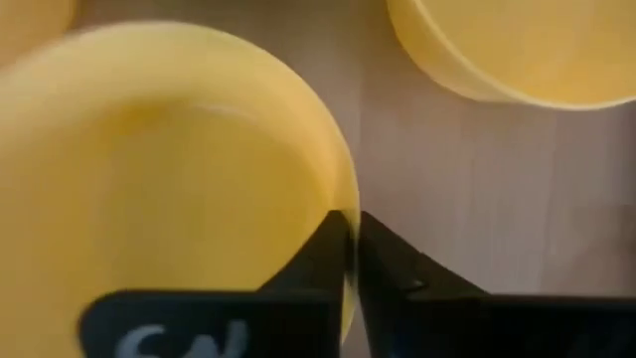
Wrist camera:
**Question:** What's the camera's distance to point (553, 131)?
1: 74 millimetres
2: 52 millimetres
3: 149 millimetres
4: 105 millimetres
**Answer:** 3: 149 millimetres

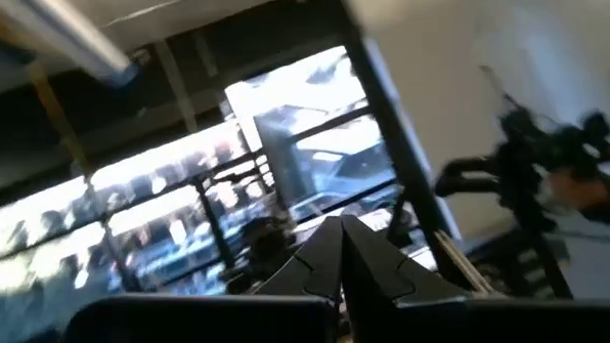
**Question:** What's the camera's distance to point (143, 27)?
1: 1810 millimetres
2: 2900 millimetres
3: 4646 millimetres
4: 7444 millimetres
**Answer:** 2: 2900 millimetres

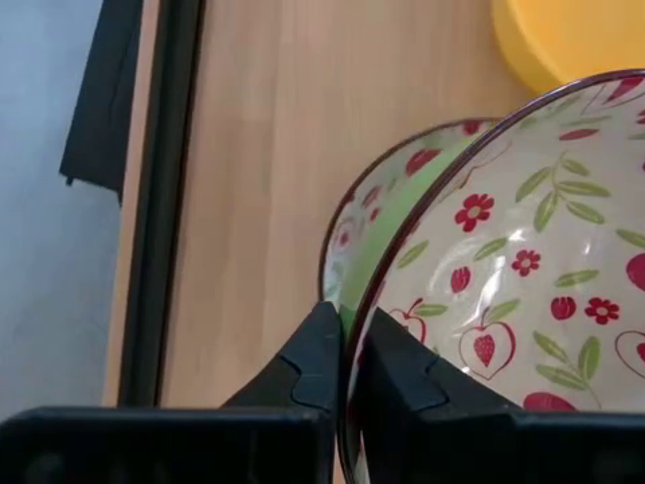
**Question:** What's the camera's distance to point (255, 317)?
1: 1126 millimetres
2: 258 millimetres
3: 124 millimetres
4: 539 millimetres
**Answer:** 2: 258 millimetres

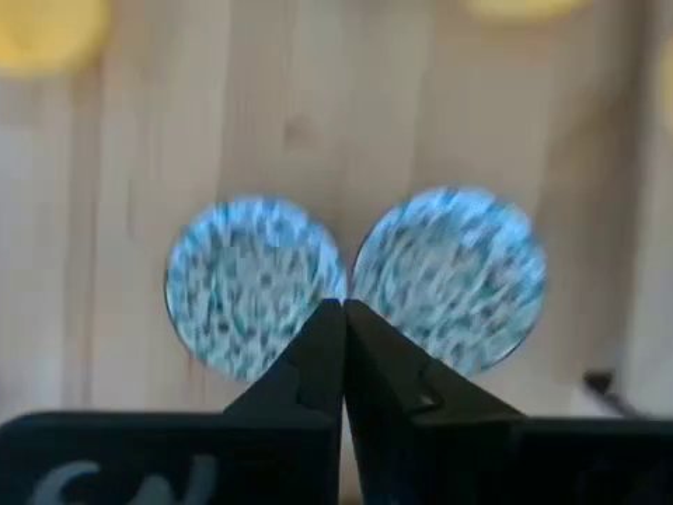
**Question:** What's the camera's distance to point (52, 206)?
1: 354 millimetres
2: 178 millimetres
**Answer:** 1: 354 millimetres

